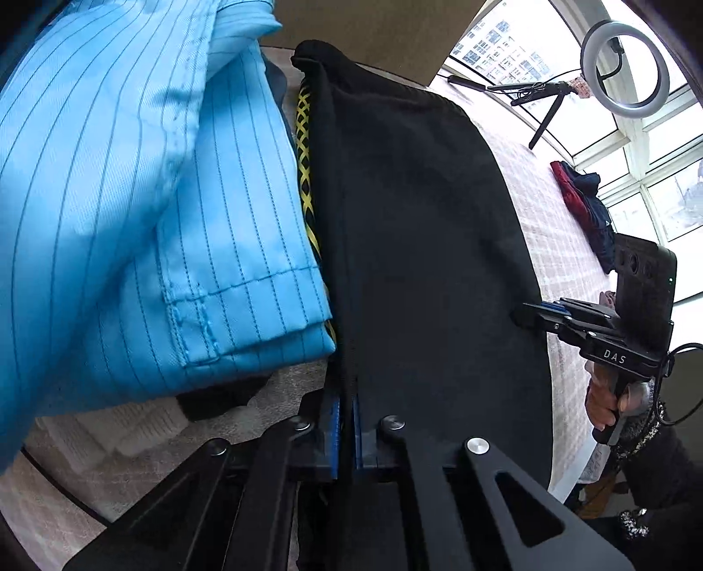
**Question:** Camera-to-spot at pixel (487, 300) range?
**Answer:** I'd estimate 18.3 centimeters.

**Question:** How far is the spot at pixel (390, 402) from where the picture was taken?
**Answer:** That's 13.6 centimeters.

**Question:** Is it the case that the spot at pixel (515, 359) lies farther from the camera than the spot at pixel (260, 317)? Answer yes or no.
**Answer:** yes

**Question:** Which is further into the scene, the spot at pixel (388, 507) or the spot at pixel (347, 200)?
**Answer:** The spot at pixel (347, 200), by depth.

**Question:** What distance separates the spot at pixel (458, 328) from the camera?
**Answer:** The camera is 16.6 centimeters from the spot at pixel (458, 328).

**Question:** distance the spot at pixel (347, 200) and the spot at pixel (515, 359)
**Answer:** I'd say 17.4 centimeters.

